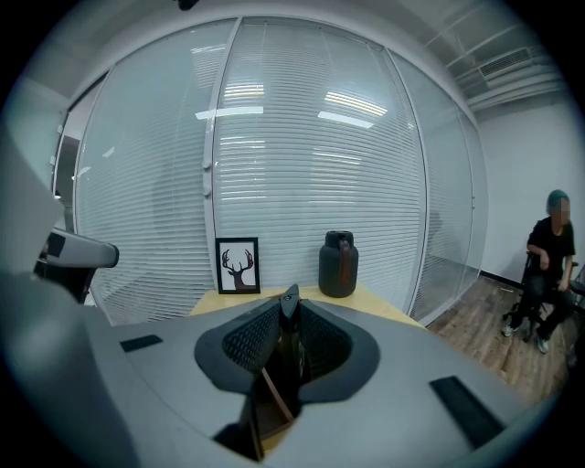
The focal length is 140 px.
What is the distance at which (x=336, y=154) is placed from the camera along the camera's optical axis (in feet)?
1.676

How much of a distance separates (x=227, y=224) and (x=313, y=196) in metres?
0.344

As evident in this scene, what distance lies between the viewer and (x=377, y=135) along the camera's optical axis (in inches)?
20.59

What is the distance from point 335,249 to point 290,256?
0.620ft

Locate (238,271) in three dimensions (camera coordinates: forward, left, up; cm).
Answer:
(46.0, 19.4, -13.4)

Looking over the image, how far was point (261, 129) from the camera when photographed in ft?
1.492

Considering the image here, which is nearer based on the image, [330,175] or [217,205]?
[217,205]

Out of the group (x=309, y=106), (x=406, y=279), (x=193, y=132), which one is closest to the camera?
(x=193, y=132)

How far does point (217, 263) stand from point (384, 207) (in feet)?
2.463

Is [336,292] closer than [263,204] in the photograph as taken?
Yes

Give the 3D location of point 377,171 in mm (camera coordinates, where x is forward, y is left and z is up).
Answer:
(548, -393, 286)

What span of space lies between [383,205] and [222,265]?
73.0 centimetres

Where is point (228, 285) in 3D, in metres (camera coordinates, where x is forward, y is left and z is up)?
(0.451, 0.233, -0.189)

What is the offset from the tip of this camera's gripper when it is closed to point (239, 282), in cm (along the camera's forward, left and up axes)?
(35.2, 18.2, -12.5)

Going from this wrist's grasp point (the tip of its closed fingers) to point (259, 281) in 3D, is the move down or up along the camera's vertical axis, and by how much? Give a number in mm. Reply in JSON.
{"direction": "down", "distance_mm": 121}

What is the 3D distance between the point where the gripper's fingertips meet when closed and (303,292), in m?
0.413

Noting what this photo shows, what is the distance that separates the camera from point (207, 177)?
422 mm

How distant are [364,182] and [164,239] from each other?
2.892 feet

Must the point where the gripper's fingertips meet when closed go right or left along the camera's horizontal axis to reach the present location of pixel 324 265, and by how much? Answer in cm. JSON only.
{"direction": "right", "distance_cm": 11.4}

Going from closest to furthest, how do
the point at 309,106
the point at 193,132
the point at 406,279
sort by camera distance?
the point at 193,132, the point at 309,106, the point at 406,279

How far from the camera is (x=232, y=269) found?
0.457 m

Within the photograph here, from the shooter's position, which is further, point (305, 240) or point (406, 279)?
point (406, 279)

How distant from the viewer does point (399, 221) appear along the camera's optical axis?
0.606 metres

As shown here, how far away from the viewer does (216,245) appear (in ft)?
1.472

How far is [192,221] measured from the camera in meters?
0.459

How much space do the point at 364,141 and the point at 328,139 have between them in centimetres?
18.1

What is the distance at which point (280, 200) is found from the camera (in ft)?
1.657
